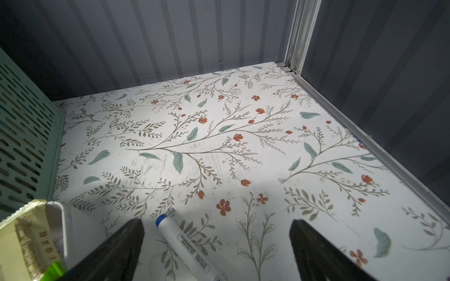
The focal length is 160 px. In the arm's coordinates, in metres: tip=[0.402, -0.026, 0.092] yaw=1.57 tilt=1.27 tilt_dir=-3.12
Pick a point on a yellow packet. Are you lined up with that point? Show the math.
Yellow packet: pixel (31, 228)
Spot straight below the gripper: (225, 259)
Gap right in the image ≈ -0.147 m
Gap up in the image ≈ 0.008 m
Image right, in the arm's axes = (cos(yaw), sin(yaw)) = (cos(1.57), sin(1.57)) = (0.001, 1.000)
Image up, in the arm's axes = (-sin(yaw), cos(yaw)) = (-1.000, 0.001)
Move = gap right × image right + gap up × image up = -0.147 × (0.001, 1.000) + 0.008 × (-1.000, 0.001) = (-0.008, -0.147) m
New position = tip + move = (0.402, -0.026) + (-0.008, -0.147) = (0.394, -0.173) m
Distance to move = √((-0.008)² + (-0.147)²) = 0.147 m
Lined up (within 0.02 m)? 0.147 ≥ 0.02, so no
